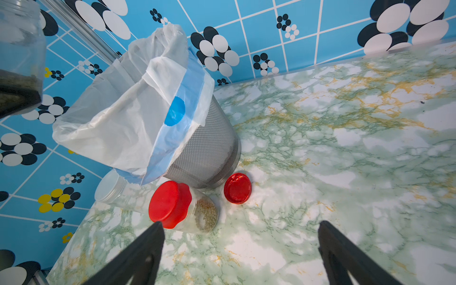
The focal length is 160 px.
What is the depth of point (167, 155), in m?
0.209
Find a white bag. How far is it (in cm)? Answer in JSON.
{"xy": [119, 127], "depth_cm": 19.2}
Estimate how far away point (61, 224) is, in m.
0.566
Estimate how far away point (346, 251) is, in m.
0.068
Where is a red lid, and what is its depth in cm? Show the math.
Position in the image: (171, 198)
Edges: (151, 198), (187, 210)
Size in pixels = √((187 − 151)² + (210 − 198)²) = 38 px
True size ≈ 6.8 cm
Depth = focal length × true size ÷ size in pixels = 160 × 6.8 ÷ 38 = 28.6 cm
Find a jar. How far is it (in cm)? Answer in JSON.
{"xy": [186, 211], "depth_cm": 26.7}
